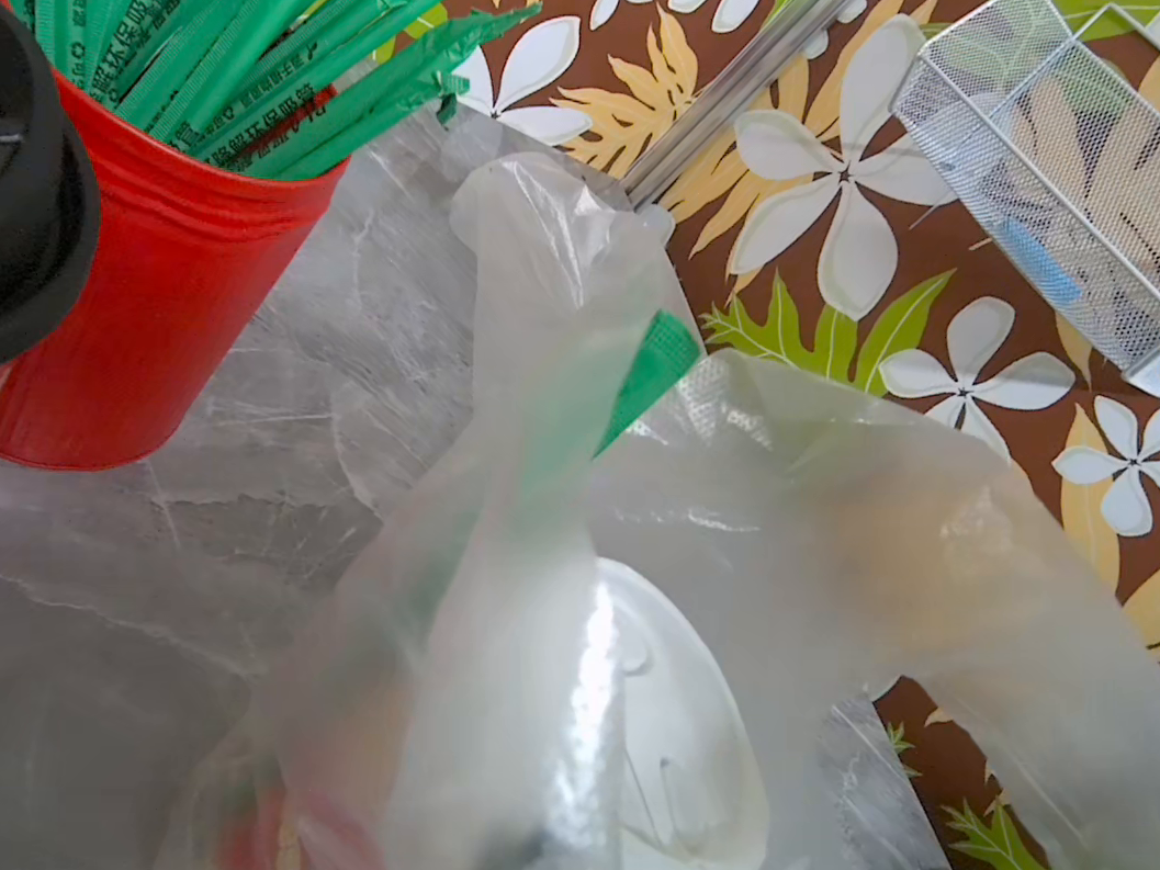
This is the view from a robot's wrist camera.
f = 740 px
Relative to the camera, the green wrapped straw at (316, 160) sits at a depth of 233 mm.
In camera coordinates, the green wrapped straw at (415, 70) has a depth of 222 mm.
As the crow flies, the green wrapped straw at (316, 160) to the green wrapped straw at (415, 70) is 41 mm.
